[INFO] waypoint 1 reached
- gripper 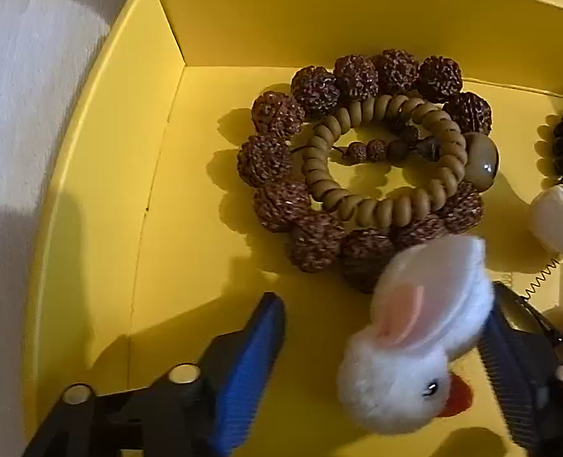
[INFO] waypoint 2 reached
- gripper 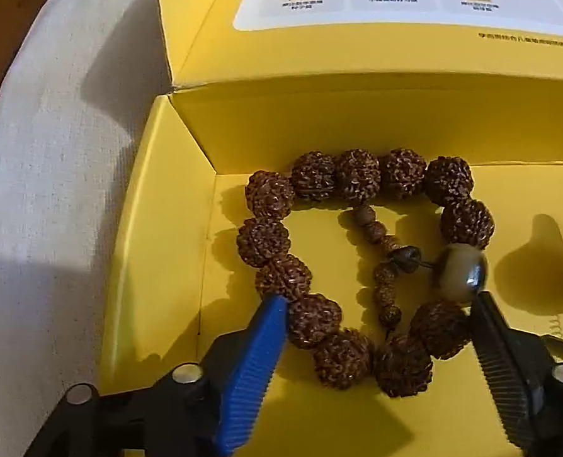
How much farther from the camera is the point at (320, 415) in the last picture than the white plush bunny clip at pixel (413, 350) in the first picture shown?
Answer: 0.043 meters
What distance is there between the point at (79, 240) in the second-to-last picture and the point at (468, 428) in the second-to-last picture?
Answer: 0.138 meters
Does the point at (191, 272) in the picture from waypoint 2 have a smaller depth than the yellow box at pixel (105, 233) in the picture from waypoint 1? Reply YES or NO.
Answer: NO
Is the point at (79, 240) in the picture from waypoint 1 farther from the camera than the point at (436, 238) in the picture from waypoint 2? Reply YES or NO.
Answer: NO
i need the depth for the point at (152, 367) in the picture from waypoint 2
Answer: 0.112 meters
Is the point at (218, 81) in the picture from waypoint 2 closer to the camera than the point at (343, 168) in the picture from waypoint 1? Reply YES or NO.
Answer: YES
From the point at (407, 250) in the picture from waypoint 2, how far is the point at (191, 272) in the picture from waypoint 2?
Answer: 0.080 meters
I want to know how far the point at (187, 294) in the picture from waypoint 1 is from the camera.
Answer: 0.136 meters
